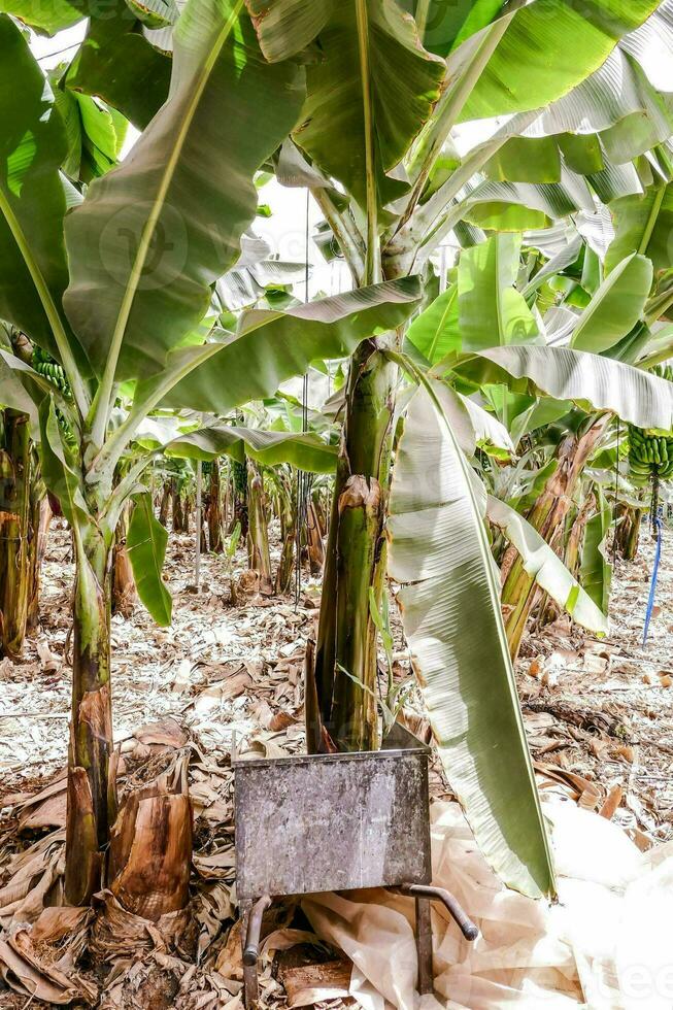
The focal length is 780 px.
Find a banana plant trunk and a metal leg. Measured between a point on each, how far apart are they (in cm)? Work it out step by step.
Banana plant trunk: pixel (356, 564), depth ≈ 271.6 cm
Metal leg: pixel (248, 969), depth ≈ 242.6 cm
Gap in the image plane ≈ 128.0 cm
Depth gap = 271.6 − 242.6 = 29.0 cm
Distance = √(gap in the image plane² + depth gap²) = √(128.0² + 29.0²) = 131.2 cm
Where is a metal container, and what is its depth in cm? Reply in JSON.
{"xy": [336, 835], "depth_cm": 252.1}
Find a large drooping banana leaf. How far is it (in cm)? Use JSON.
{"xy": [463, 646], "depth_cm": 219.4}
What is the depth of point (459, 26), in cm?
262.8
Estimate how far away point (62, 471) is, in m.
2.813
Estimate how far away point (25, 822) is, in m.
3.427
